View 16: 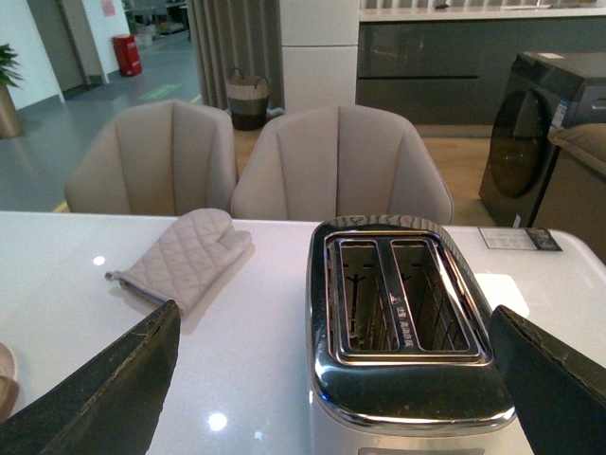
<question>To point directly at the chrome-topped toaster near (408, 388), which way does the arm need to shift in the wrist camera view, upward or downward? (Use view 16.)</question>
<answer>Down</answer>
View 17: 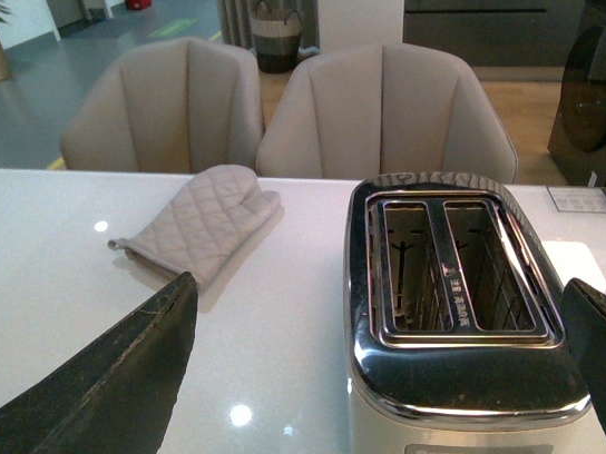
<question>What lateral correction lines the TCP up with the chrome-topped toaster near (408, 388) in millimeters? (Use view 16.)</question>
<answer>Right 63 mm</answer>
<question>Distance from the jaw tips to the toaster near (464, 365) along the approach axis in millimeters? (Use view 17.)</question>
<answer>98 mm</answer>
